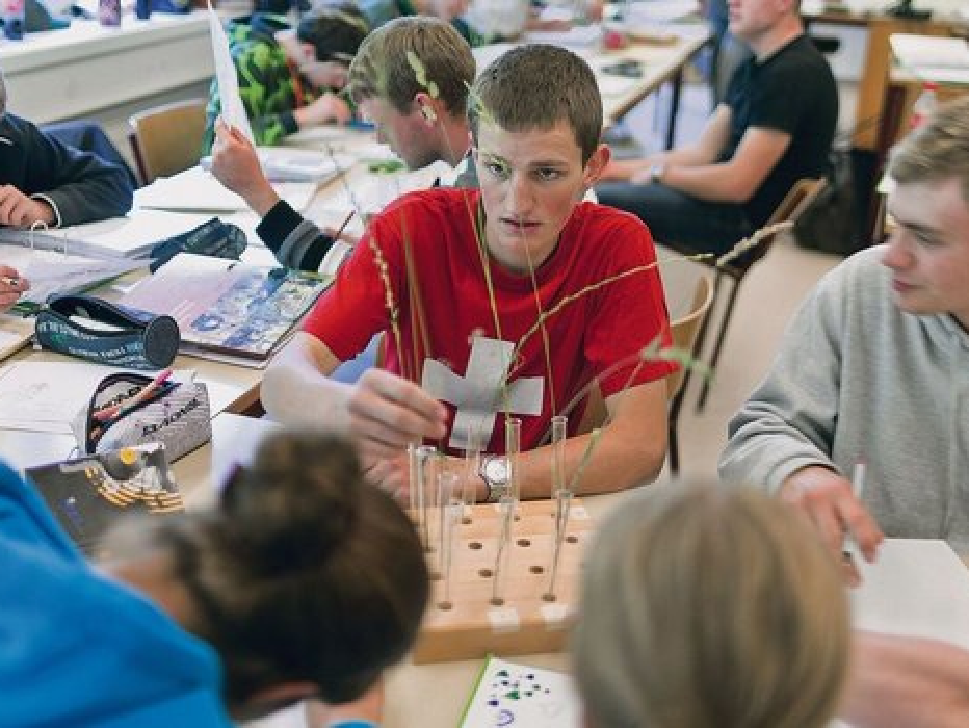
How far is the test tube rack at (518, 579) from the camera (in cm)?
122.6
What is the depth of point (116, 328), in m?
1.870
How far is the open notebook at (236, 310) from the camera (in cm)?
209.4
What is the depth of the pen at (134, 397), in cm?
157.9
